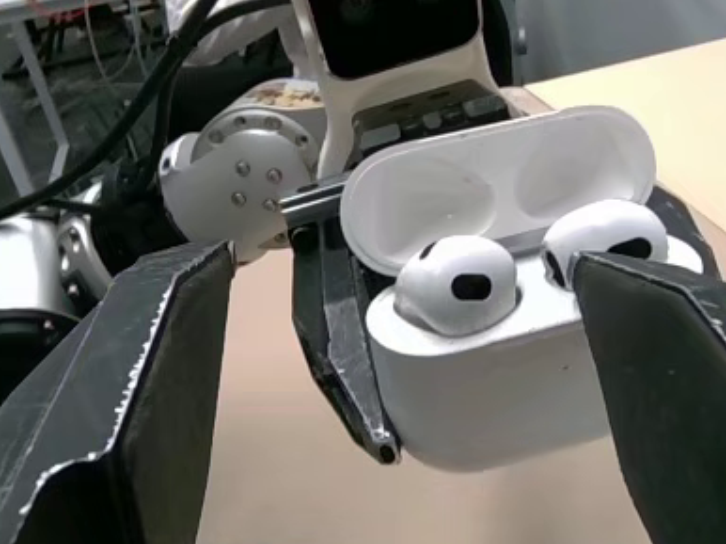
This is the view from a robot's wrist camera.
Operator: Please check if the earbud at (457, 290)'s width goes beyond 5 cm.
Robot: no
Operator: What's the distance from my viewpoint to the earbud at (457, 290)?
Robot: It's about 11.3 cm away.
